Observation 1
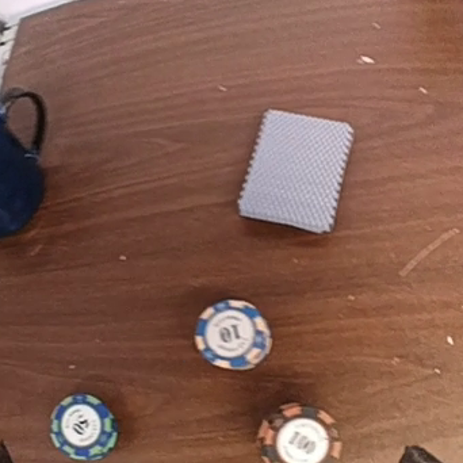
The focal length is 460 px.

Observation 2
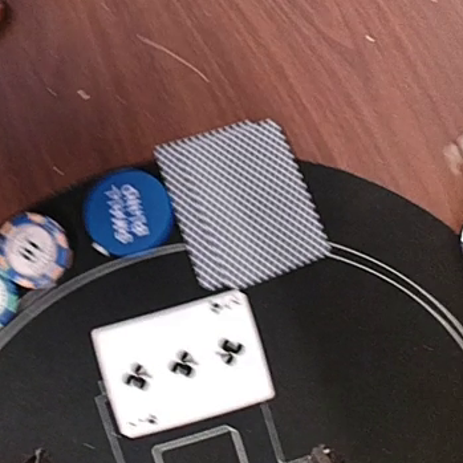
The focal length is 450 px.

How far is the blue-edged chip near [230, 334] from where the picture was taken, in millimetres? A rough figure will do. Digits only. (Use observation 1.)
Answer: 261
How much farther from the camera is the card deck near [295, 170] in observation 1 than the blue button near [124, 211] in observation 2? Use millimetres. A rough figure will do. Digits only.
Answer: 54
